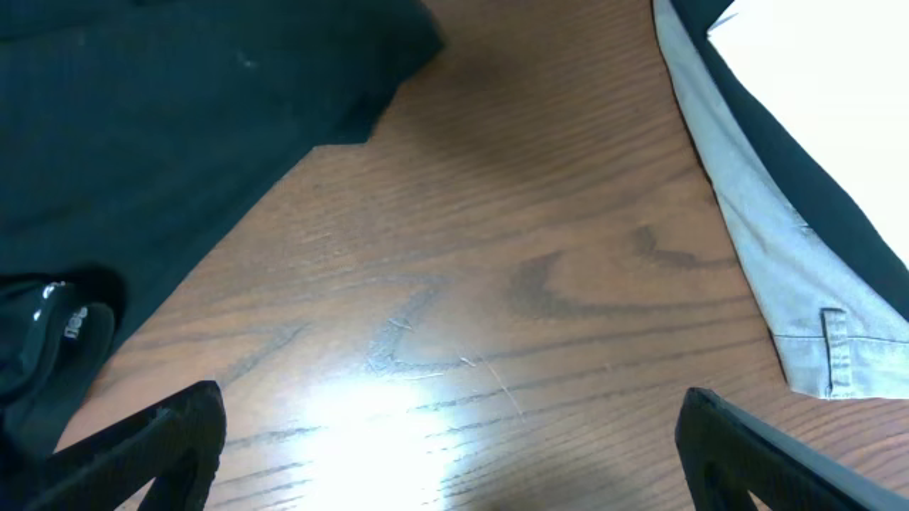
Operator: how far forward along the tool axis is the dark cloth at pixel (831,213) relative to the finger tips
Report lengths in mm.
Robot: 161 millimetres
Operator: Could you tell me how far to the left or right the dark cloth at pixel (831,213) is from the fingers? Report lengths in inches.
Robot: right: 8.0 inches
